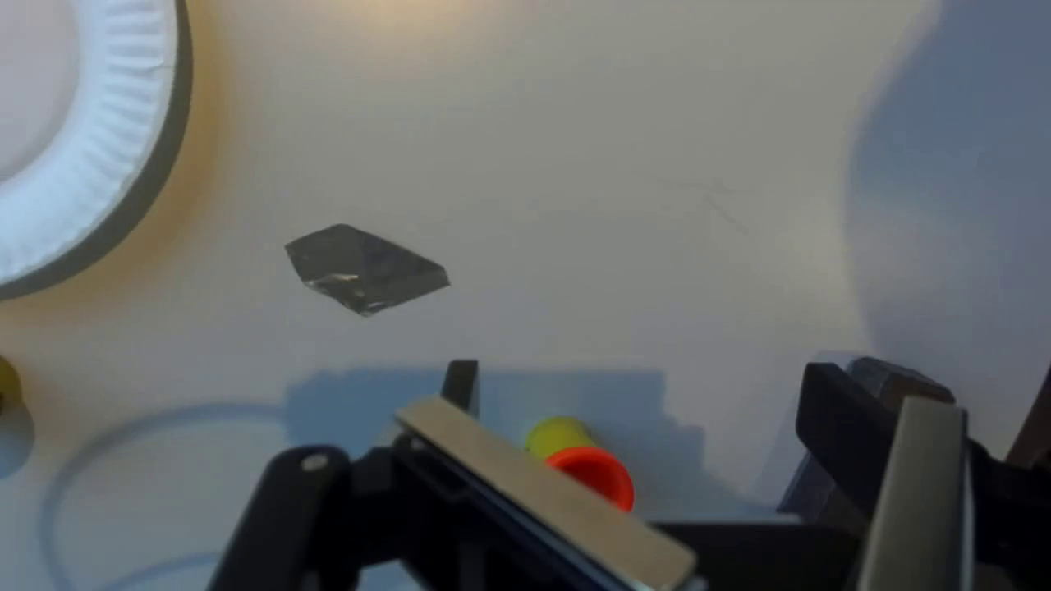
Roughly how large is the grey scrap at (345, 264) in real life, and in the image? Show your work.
Actual span ≈ 6.2 cm
Edges: (294, 240), (416, 297)
Span in pixels = √((416 − 294)² + (297 − 240)²) = 135 px
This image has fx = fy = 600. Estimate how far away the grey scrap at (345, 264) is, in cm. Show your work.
Depth = focal length × actual span / span in pixels = 600 × 6.2 / 135 = 27.6 cm
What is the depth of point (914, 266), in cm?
32.9
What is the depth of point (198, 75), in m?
0.259
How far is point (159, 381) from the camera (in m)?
0.290
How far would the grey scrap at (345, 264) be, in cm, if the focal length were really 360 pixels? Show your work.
Depth = focal length × actual span / span in pixels = 360 × 6.2 / 135 = 16.5 cm
